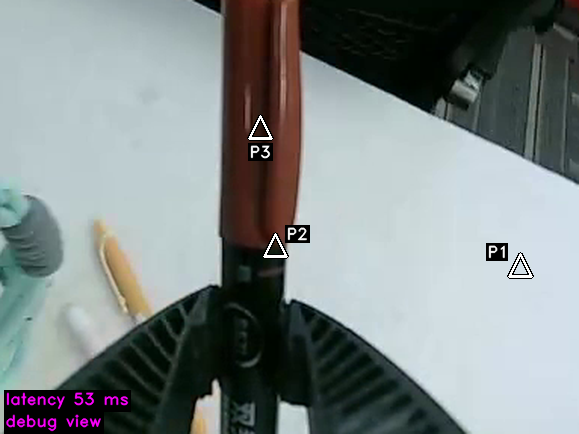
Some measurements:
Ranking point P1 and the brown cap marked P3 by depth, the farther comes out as point P1.
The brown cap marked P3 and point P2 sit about 0.9 inches from each other.
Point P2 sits 4.9 inches from the camera.
